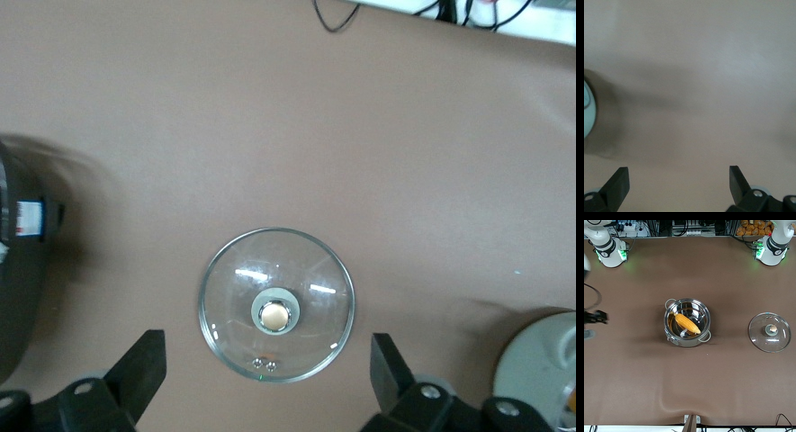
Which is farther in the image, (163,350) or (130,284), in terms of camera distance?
(130,284)

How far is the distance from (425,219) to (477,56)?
268 millimetres

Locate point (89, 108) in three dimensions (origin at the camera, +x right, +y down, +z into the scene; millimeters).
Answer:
(-312, -173, 536)

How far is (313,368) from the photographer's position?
0.54m

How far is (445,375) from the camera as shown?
543 mm

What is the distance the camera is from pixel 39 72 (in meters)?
0.54

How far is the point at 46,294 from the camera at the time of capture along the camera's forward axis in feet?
1.76

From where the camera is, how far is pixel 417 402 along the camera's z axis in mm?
101

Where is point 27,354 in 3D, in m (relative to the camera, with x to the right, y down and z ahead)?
(-0.410, 0.209, 0.539)

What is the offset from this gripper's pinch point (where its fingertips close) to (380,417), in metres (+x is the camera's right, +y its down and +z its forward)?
(0.033, -0.013, -0.077)

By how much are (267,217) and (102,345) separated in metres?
0.33

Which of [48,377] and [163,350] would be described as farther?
[48,377]

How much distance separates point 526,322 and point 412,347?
18.2cm

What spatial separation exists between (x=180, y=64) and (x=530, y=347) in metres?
0.65

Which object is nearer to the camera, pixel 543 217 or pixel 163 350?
pixel 163 350

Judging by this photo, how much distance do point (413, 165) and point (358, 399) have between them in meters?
0.37

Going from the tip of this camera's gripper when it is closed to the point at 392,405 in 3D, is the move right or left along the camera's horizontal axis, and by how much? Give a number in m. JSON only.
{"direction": "right", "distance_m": 0.044}

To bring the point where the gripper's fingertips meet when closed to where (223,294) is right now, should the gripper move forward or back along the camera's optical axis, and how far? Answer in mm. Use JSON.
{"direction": "forward", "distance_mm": 377}

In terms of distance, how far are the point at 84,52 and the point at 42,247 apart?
0.996ft

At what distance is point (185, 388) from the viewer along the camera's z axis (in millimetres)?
542

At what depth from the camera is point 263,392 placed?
54.3 centimetres

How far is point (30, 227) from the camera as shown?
0.45m

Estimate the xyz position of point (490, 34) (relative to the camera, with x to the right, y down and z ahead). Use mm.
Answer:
(311, -289, 539)

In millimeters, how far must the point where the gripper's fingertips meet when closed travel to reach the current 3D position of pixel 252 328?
395

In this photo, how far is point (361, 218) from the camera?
541 mm
